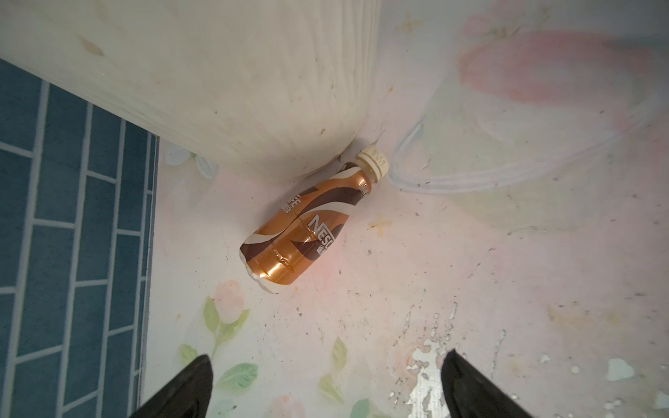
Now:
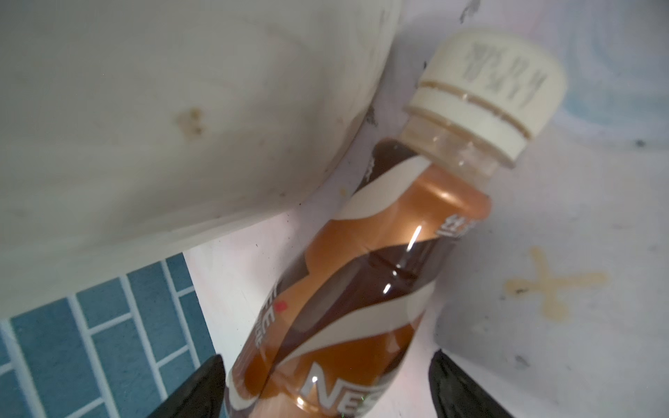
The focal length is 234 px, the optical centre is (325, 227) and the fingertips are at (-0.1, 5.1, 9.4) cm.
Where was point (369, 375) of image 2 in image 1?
[332, 225]
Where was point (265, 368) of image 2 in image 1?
[290, 219]
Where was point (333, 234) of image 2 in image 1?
[328, 181]
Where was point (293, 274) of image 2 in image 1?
[309, 191]
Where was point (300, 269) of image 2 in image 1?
[313, 189]
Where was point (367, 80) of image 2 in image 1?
[344, 146]
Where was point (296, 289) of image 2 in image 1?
[312, 194]
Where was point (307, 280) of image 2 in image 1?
[317, 192]
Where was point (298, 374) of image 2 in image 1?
[308, 218]
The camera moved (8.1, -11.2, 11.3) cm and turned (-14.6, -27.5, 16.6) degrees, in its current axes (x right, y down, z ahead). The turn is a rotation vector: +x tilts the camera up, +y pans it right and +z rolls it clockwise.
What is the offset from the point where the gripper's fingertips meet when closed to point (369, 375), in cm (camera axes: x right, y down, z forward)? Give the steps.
In image 1: (332, 225)
Lens distortion: small
Corrected for the turn = (332, 225) rotated by (14.6, 27.5, -16.6) degrees = (447, 138)
Disparity in y = 138 - 375 = -237 px
Pixels from centre = 138 - 227 = -89 px
Depth = (focal length * move down - pixels from centre * move ahead) / disparity = (234 * (-11.2) - (-89) * 11.3) / (-237) = (-2620.8 - (-1005.7)) / (-237) = -1615.1 / (-237) = 6.8 cm
Right of the camera: about 1.3 cm
Down from the camera: about 4.0 cm
From the fingertips = (right, down, depth) - fingertips = (1.3, 4.0, 6.8) - (-0.1, 5.1, 9.4) = (1.4, -1.1, -2.6) cm
Between the fingers? no
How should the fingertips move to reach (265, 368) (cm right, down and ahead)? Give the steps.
In image 1: (290, 219)
Lens distortion: small
Corrected for the turn = (290, 219) rotated by (14.6, 27.5, -16.6) degrees = (395, 149)
Disparity in y = 149 - 368 = -219 px
Pixels from centre = 149 - 227 = -78 px
Depth = (focal length * move down - pixels from centre * move ahead) / disparity = (234 * (-11.2) - (-78) * 11.3) / (-219) = (-2620.8 - (-881.4)) / (-219) = -1739.4 / (-219) = 7.9 cm
Right of the camera: about -2.0 cm
Down from the camera: about 4.4 cm
From the fingertips = (right, down, depth) - fingertips = (-2.0, 4.4, 7.9) - (-0.1, 5.1, 9.4) = (-1.9, -0.7, -1.5) cm
Between the fingers? maybe
